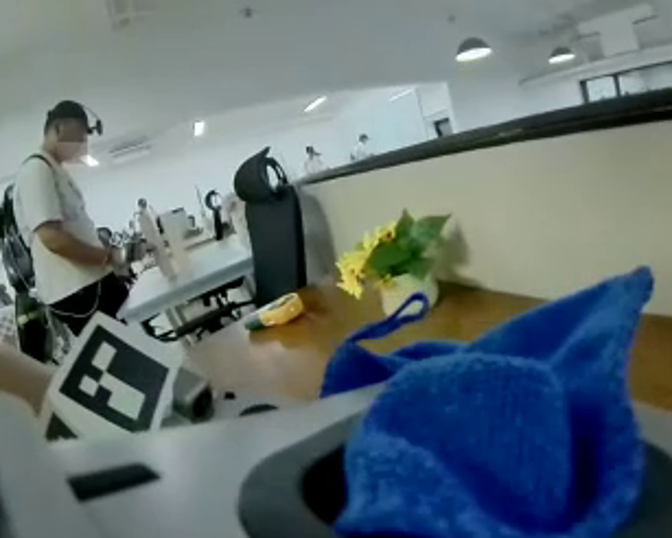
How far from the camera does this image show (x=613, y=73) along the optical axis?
3952mm

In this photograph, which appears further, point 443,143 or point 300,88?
point 300,88

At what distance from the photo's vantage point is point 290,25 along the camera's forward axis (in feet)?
11.860

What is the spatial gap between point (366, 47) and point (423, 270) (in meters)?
4.704

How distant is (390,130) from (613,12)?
4590 mm

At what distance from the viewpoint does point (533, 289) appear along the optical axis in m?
0.468

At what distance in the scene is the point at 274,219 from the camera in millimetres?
1208

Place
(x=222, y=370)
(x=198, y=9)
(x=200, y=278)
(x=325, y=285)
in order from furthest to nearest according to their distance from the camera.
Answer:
1. (x=198, y=9)
2. (x=200, y=278)
3. (x=325, y=285)
4. (x=222, y=370)

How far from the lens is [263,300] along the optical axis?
1.422 m

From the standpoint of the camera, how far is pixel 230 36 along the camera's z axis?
353.3 centimetres

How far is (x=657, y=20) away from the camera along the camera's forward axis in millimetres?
2581

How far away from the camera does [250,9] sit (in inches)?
132.40

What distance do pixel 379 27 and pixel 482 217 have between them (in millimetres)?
4671

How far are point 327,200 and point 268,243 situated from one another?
345mm

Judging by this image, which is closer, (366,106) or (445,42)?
(445,42)

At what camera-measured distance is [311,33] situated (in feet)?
12.389

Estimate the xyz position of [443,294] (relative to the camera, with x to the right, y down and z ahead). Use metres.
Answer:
(0.201, 0.053, 0.623)

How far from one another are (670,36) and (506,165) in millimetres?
6761

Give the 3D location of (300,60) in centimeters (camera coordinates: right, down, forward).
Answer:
(-63.1, -264.4, 401.2)

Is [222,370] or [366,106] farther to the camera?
[366,106]

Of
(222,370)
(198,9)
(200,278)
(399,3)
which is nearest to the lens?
(222,370)

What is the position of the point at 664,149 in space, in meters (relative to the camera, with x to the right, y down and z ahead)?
(0.332, -0.120, 0.213)

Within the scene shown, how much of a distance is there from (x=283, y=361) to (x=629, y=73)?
7.146 meters
